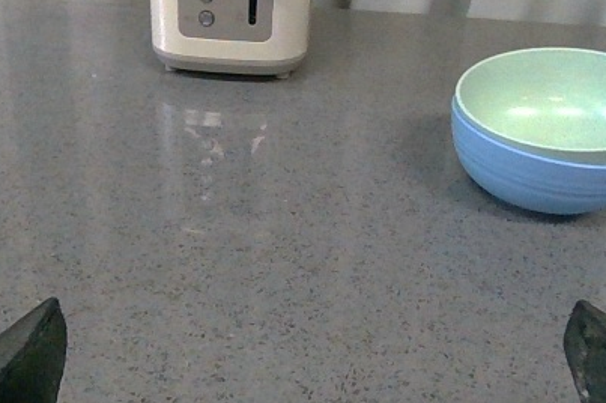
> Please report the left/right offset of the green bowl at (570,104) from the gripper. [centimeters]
right by 23.2 centimetres
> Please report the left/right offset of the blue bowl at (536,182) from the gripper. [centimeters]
right by 16.7 centimetres
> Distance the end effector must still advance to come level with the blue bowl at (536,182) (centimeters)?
about 24.8 centimetres
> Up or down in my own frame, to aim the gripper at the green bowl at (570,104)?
down
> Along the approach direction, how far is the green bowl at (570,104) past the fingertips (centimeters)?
about 34.9 centimetres
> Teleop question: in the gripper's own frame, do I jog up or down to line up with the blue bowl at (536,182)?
down
